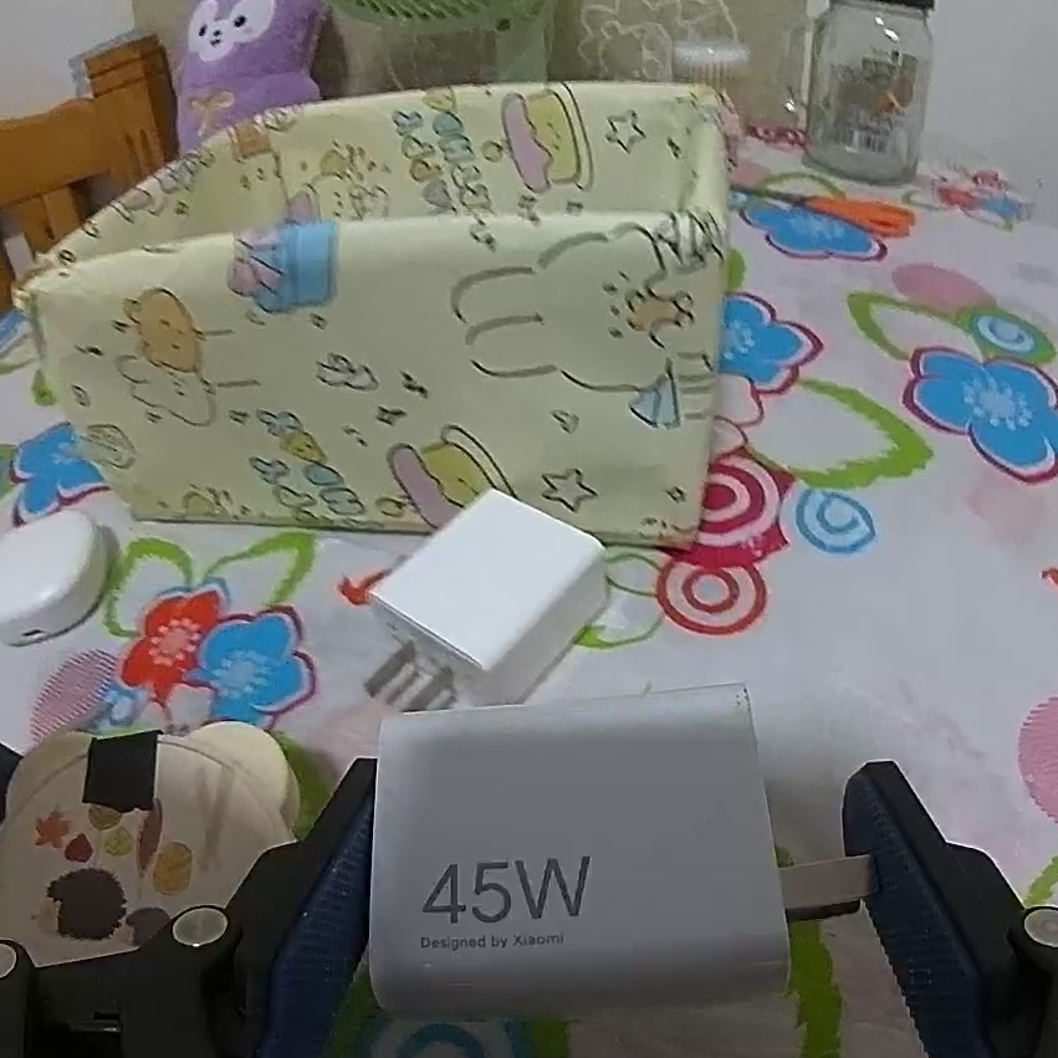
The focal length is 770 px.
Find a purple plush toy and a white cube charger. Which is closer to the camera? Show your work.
Purple plush toy: at (255, 24), depth: about 41.1 cm
White cube charger: at (504, 584), depth: about 17.6 cm
Comparison: 17.6 < 41.1
Closer: white cube charger
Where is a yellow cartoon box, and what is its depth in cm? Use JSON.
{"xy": [379, 310], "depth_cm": 15.7}
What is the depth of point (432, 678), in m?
0.183
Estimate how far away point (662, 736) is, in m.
0.105
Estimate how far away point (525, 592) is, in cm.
17.4
